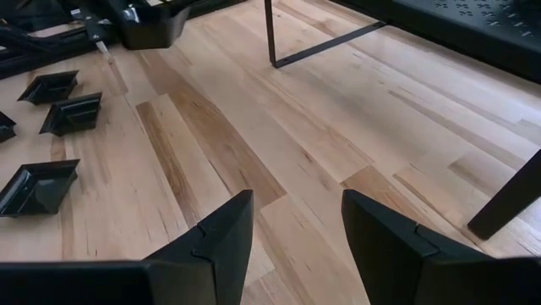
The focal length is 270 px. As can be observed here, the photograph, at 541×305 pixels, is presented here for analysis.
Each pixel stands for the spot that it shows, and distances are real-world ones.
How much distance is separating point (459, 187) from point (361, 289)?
0.416 ft

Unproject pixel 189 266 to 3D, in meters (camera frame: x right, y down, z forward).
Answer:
(-0.015, 0.019, 0.047)

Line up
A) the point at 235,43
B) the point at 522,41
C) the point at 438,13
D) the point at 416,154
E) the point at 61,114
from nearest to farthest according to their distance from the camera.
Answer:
the point at 522,41
the point at 438,13
the point at 416,154
the point at 61,114
the point at 235,43

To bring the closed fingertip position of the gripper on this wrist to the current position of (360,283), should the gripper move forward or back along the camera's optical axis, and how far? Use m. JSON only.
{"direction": "forward", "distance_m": 0.082}

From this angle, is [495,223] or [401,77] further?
[401,77]

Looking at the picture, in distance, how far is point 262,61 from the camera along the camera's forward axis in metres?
0.406

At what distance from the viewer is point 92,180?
10.94 inches

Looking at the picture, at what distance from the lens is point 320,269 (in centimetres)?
19.9

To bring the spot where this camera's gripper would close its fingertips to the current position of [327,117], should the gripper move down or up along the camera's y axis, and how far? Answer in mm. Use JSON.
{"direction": "up", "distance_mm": 61}

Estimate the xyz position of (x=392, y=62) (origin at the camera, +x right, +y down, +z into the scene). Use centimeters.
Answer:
(15.6, -12.7, 37.4)

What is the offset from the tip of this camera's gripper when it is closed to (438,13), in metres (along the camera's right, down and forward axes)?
(0.082, -0.100, 0.048)

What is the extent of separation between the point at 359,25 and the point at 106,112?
1.336ft

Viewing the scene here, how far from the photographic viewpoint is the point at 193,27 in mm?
512

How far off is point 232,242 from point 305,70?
33.9 centimetres

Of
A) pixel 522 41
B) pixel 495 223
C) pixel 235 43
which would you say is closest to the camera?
pixel 522 41

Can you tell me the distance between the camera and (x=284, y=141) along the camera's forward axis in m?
0.290

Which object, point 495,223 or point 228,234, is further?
point 495,223

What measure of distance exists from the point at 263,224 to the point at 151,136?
0.585 ft

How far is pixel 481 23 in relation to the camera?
0.145m

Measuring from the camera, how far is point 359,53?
1.301ft

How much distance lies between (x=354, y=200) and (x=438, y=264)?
0.130 feet

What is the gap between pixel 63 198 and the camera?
26.3cm

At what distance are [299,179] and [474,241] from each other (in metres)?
0.143

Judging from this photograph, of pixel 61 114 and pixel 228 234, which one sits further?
pixel 61 114

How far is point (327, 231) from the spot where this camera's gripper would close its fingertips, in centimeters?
12.1

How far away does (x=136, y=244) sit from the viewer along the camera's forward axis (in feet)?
0.741

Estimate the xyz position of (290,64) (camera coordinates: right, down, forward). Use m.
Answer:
(0.017, -0.129, 0.392)
